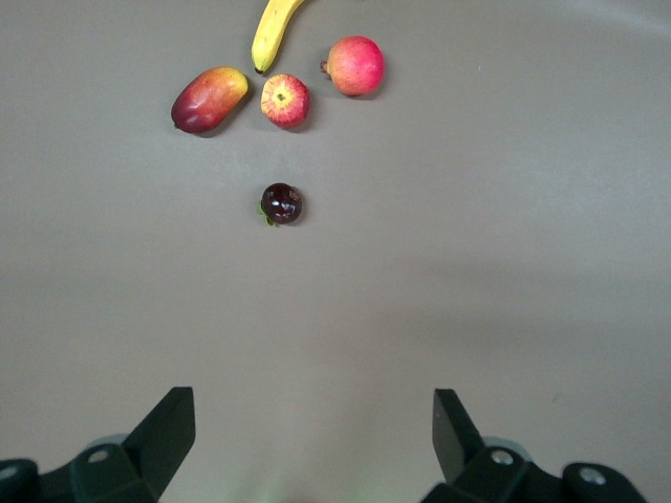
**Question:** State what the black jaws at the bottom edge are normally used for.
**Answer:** Gripping and picking up objects.

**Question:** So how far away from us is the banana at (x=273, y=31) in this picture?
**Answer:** Roughly 57.0 cm.

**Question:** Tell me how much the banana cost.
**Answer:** Can't tell from the photo.

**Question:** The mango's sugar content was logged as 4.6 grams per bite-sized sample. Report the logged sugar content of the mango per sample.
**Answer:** The mango's logged sugar content is 4.6 grams per bite-sized sample.

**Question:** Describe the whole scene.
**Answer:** Several pieces of fruit lie on a plain grey surface: a banana, a mango, an apple, a round reddish-pink fruit and a small dark purple one with green at its base. Two black gripper jaws reach in from the bottom corners, and the rest of the surface is empty.

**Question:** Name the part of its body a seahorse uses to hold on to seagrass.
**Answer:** A seahorse holds on to seagrass with its tail.

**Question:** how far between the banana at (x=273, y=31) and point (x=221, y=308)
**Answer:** Looks like 42.5 cm.

